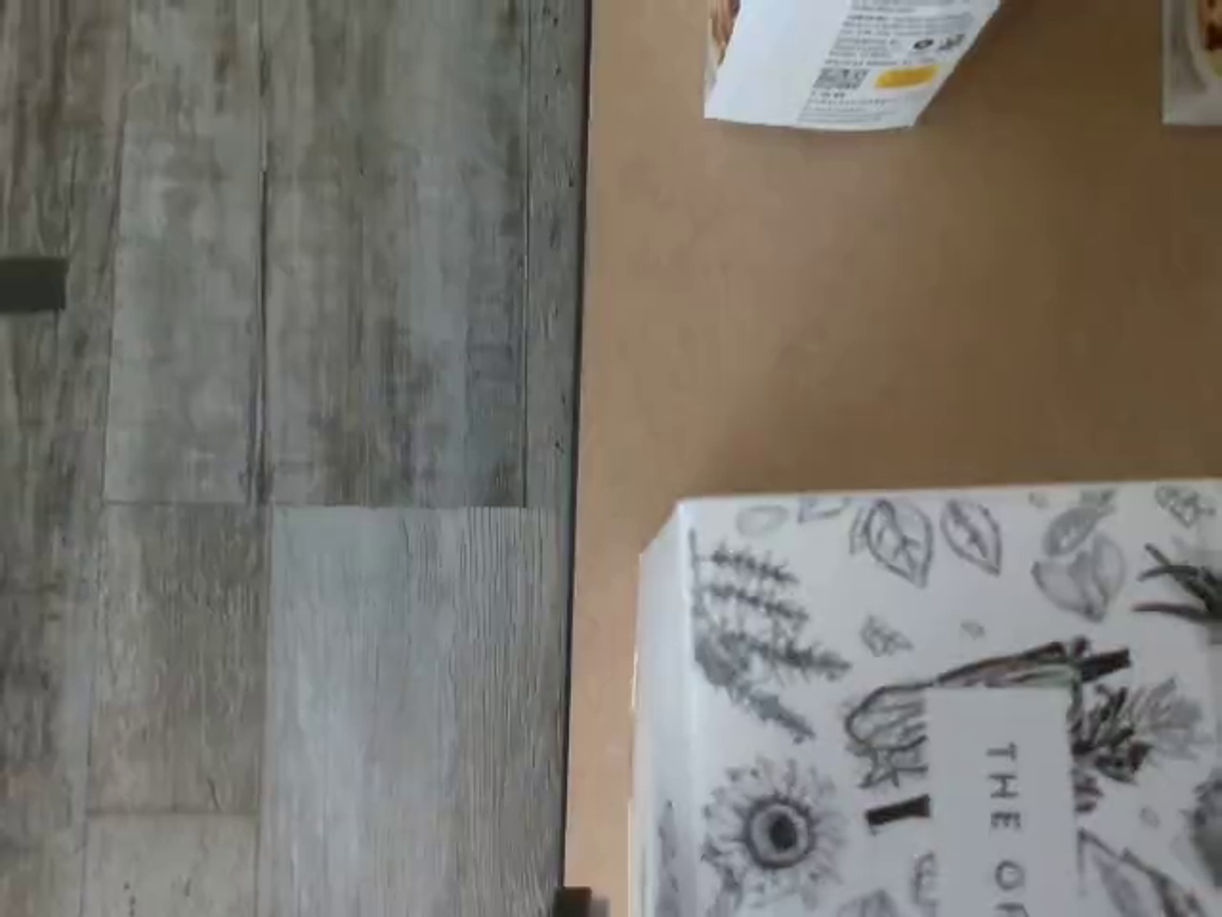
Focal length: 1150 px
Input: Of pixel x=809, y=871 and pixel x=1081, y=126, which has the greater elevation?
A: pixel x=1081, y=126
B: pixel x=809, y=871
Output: B
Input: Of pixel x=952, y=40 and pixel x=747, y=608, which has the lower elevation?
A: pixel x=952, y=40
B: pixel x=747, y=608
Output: A
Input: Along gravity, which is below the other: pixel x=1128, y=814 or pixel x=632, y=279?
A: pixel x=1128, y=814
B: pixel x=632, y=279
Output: B
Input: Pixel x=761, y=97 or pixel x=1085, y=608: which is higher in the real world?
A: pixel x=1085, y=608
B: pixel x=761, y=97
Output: A
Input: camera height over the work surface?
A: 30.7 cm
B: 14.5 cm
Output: A
